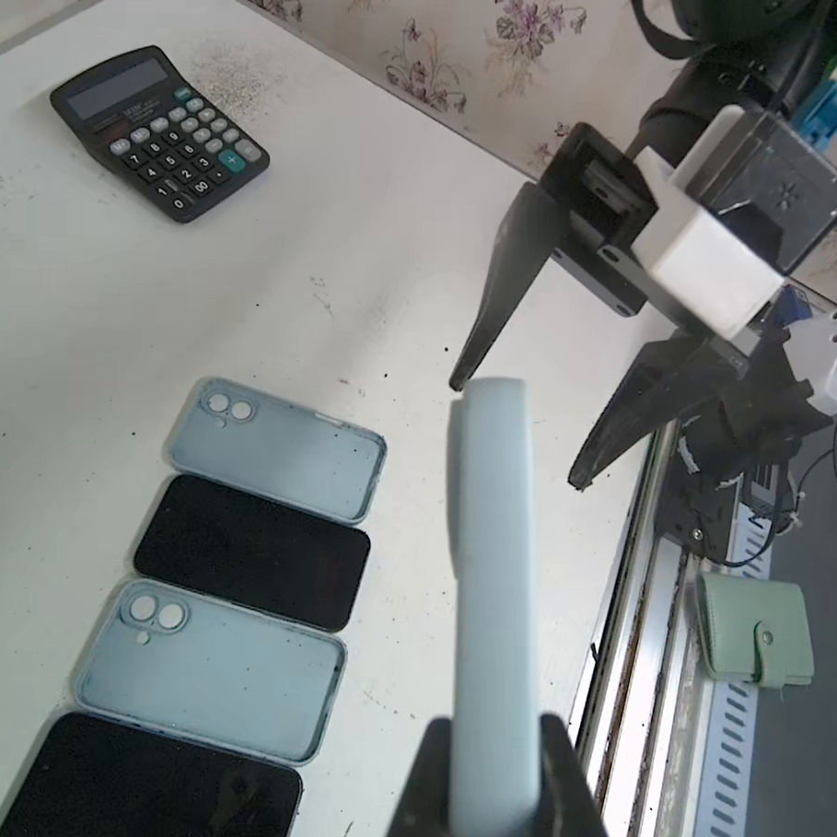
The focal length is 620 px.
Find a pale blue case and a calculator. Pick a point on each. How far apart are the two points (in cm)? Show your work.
Pale blue case: pixel (285, 455), depth ≈ 48.2 cm
Calculator: pixel (156, 133), depth ≈ 56.5 cm
Gap in the image plane ≈ 30.4 cm
Depth gap = 56.5 - 48.2 = 8.3 cm
Total distance = √(gap in the image plane² + depth gap²) = √(30.4² + 8.3²) = 31.5 cm
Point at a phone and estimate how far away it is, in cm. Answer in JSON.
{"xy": [145, 815], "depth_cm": 35.0}
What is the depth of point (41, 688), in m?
0.368
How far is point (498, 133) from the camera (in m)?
0.818
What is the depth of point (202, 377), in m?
0.492
